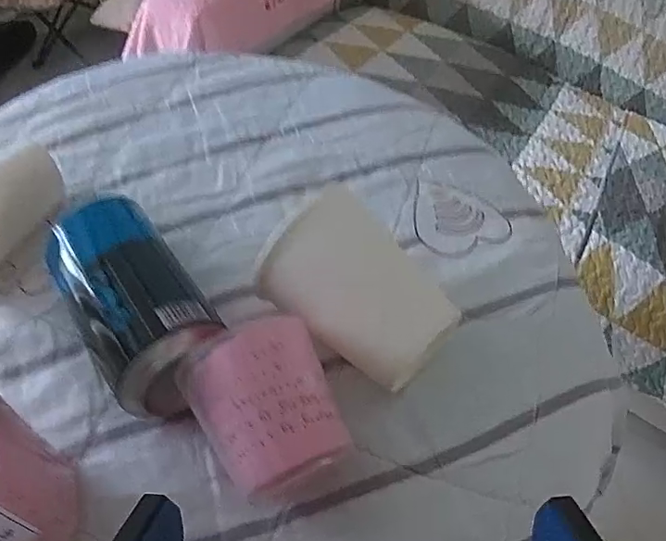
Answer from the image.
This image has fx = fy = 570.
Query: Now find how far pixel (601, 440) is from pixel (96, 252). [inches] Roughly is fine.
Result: Around 11 inches.
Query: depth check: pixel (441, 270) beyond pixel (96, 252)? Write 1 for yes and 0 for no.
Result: 1
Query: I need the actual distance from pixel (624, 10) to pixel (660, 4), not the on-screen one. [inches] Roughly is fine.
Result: Roughly 3 inches in a straight line.
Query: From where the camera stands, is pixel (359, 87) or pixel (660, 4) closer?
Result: Pixel (359, 87) is closer to the camera.
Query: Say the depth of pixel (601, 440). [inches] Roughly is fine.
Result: 11 inches, roughly.
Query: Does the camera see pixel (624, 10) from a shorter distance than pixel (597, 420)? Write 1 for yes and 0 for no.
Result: 0
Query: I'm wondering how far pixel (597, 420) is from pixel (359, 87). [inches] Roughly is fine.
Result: Roughly 12 inches.
